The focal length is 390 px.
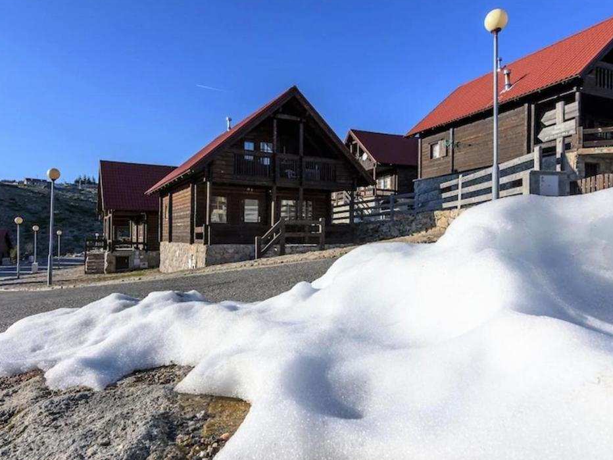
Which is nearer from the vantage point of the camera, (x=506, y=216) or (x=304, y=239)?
(x=506, y=216)

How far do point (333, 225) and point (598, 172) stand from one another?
947cm

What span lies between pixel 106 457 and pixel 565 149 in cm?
1638

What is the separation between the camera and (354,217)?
756 inches

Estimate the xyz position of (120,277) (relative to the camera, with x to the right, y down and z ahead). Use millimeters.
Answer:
(-7477, 1892, 15428)

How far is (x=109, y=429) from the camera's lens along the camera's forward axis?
1906 millimetres

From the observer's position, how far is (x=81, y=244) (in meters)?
62.6

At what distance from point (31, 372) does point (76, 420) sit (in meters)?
1.31

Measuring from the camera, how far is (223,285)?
8.14m

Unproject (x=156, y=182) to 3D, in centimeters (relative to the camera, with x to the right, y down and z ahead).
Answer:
(-1012, -318, 2598)

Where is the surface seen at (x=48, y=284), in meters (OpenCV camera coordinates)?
(-9.38, 1.98, 13.87)

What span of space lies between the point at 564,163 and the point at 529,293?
13.9m

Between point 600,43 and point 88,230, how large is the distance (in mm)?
75400

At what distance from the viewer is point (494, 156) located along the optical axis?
889 cm

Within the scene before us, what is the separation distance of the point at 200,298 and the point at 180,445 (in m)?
3.42

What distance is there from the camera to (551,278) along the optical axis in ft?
8.54

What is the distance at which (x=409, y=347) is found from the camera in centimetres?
230

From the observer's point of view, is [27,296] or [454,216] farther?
[454,216]

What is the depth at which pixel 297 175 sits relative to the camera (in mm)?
16522

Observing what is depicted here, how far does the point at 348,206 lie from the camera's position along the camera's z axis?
2206 centimetres

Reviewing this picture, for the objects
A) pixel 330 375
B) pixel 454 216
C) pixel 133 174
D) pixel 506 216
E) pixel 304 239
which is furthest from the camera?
pixel 133 174

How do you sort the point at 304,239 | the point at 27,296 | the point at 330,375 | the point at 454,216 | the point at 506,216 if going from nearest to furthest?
the point at 330,375
the point at 506,216
the point at 27,296
the point at 454,216
the point at 304,239
